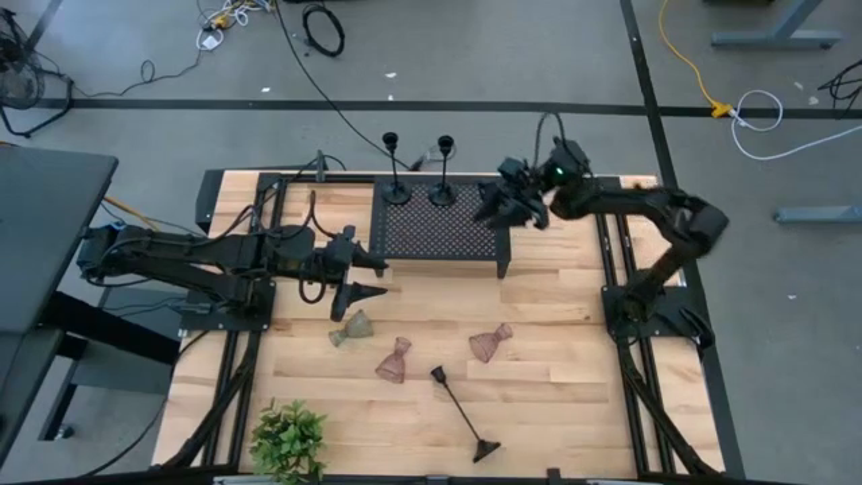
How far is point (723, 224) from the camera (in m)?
0.686
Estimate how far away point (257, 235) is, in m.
0.751
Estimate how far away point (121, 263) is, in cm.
71.2
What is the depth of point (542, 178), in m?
0.855
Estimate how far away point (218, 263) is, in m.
0.721
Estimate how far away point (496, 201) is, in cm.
87.2
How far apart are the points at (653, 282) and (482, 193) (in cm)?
38.8
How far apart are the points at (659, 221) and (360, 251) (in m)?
0.525
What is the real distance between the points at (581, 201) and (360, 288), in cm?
45.3
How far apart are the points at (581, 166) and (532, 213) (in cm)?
12.4
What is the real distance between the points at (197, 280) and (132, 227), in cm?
18.4
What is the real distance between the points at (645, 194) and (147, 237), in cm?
83.6
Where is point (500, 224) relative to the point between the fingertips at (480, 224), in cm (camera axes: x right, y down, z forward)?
3.7, 0.1, -1.3
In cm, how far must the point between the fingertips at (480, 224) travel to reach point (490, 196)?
6.8
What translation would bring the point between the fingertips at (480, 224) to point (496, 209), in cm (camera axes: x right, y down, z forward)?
3.9, -3.2, 4.7
